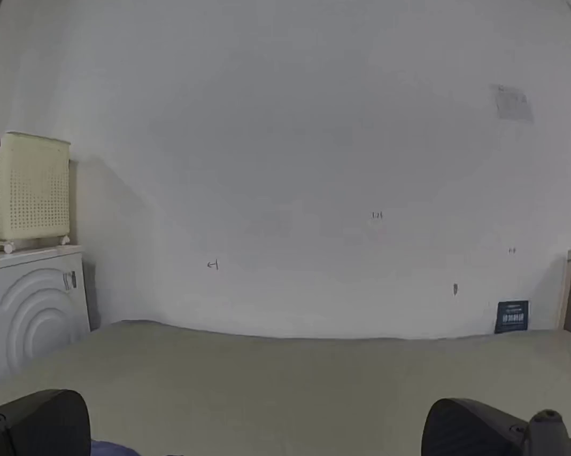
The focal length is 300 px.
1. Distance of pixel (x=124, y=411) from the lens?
Roughly 53.4 centimetres.
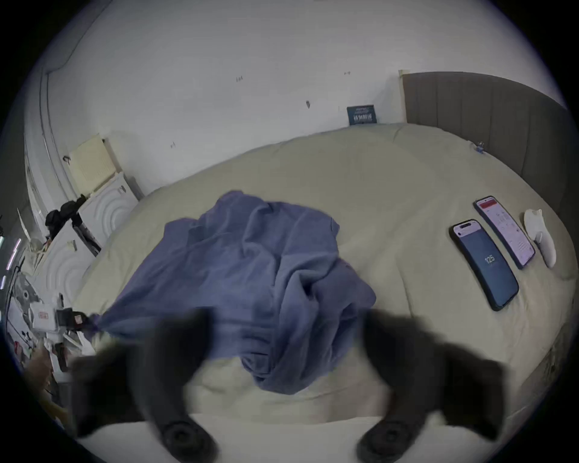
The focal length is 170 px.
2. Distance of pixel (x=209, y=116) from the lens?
Roughly 85.4 centimetres.
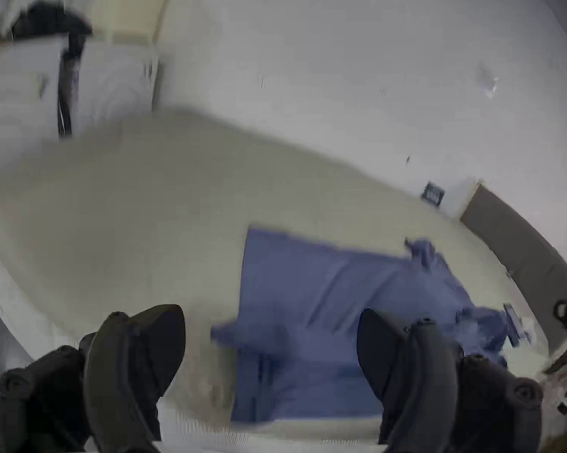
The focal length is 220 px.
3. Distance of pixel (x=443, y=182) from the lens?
Roughly 118.0 centimetres.
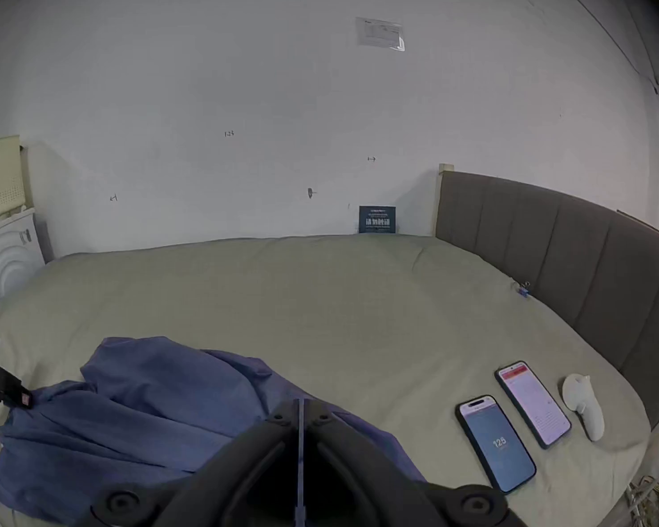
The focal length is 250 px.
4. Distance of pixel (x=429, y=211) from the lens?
Roughly 119.2 centimetres.
